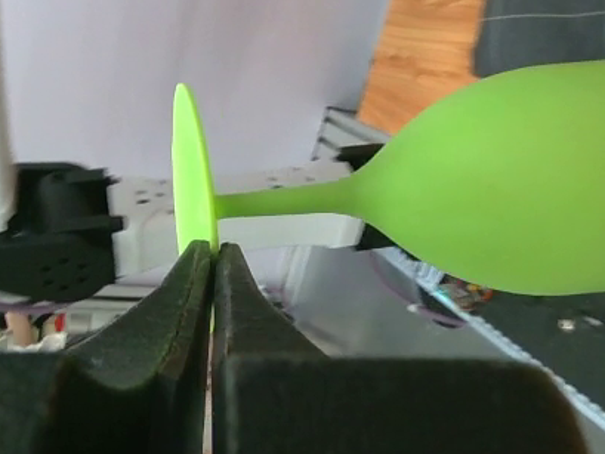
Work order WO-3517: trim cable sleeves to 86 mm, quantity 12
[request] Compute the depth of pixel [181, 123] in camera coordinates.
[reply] 6.8 in
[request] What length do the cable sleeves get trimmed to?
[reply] 86 mm
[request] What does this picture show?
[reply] It shows a close-up of a gripper holding a bright green stemmed glass by its base, with blurry equipment in the background.
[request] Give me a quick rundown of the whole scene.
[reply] A bright green, wine-glass-shaped object appears sideways in the frame, with its flat base between the dark gripper fingers. Behind it are white and black pieces of equipment, a pale wall and a patch of wood-coloured surface. The background is blurry, with some small clutter near the bottom.
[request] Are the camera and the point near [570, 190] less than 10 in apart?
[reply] yes
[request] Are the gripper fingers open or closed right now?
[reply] Closed on the base
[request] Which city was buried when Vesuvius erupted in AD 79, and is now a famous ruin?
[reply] Pompeii was buried by the eruption.
